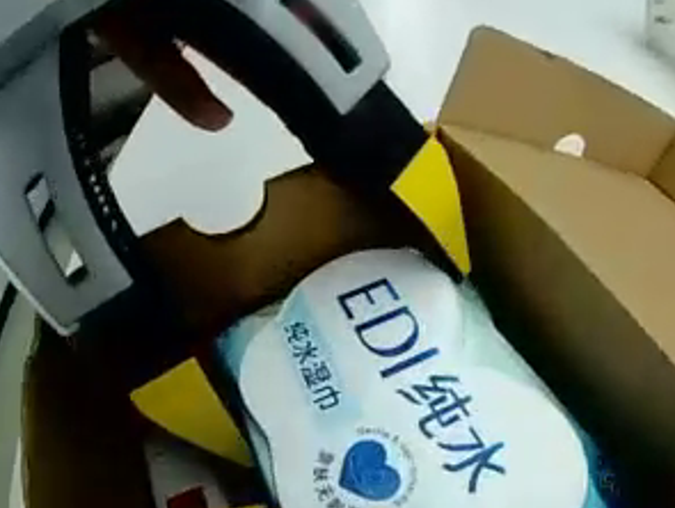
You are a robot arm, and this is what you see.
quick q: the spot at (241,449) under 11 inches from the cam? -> Yes.
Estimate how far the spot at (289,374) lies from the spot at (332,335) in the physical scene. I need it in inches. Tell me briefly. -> Estimated: 0.7 inches.
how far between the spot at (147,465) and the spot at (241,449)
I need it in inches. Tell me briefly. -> Straight line: 2.2 inches.
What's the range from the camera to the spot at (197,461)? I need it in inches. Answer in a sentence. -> I'd say 6.1 inches.
